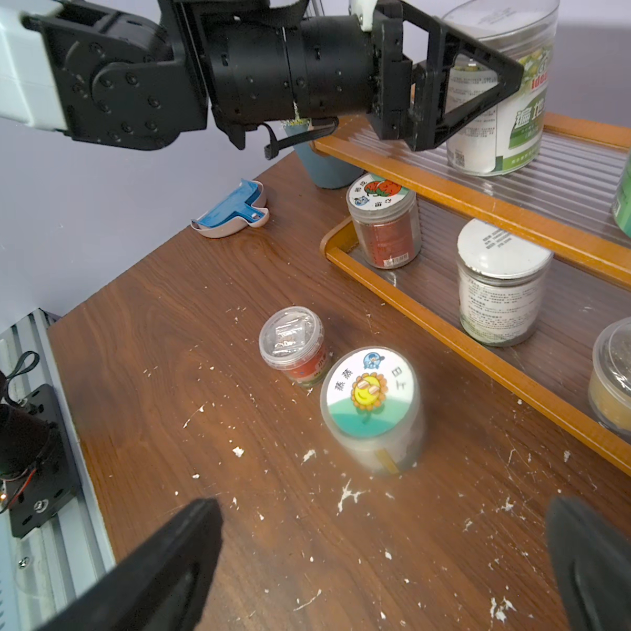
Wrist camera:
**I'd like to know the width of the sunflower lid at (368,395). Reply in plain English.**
The physical width of the sunflower lid at (368,395) comes out to 7.7 cm.

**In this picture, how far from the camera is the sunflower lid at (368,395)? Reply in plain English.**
The scene depth at the sunflower lid at (368,395) is 29.6 cm.

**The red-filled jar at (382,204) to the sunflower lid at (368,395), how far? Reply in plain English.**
The red-filled jar at (382,204) and the sunflower lid at (368,395) are 21.6 cm apart.

